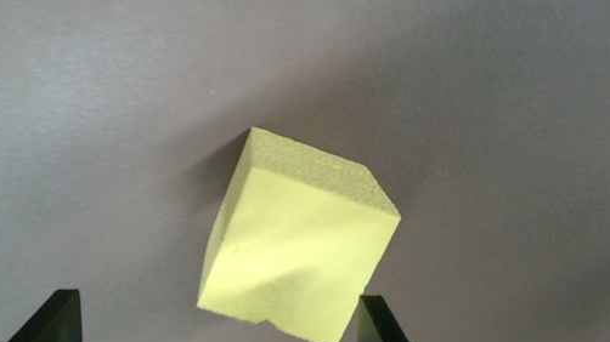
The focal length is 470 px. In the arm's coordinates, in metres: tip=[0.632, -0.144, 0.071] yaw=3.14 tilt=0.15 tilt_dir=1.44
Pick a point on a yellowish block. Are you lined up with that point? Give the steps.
Yellowish block: at (306, 221)
Going straight down, the gripper lands at: (223, 290)
Offset right in the image ≈ 0.032 m
Offset up in the image ≈ 0.029 m
Image right, in the arm's axes = (cos(yaw), sin(yaw)) = (cos(3.14), sin(3.14)) = (-1.000, 0.002)
Image up, in the arm's axes = (-sin(yaw), cos(yaw)) = (-0.002, -1.000)
Move = offset right · image right + offset up · image up = 0.032 · (-1.000, 0.002) + 0.029 · (-0.002, -1.000) = (-0.032, -0.029) m
Goal = tip + move = (0.632, -0.144) + (-0.032, -0.029) = (0.600, -0.173) m
Length of the move = √((-0.032)² + (-0.029)²) = 0.043 m
Lined up (within 0.02 m)? 0.043 ≥ 0.02, so no
